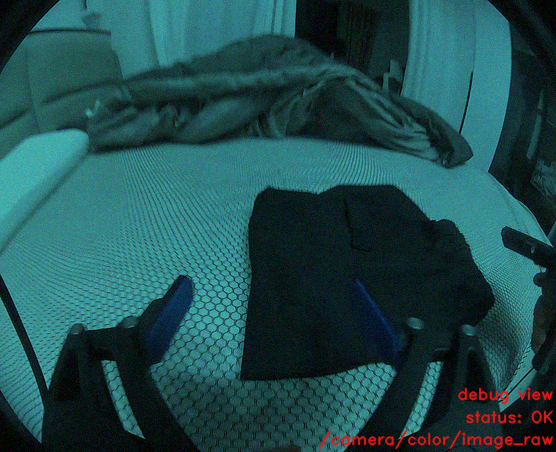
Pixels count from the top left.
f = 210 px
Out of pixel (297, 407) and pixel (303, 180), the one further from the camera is pixel (303, 180).
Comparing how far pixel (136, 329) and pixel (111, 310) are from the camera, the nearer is pixel (136, 329).
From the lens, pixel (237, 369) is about 7.3 inches away.
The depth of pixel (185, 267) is 11.3 inches.
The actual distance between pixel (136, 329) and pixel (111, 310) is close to 9.5 inches.
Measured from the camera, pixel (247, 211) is 16.1 inches away.
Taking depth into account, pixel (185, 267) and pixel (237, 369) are 6.4 inches apart.
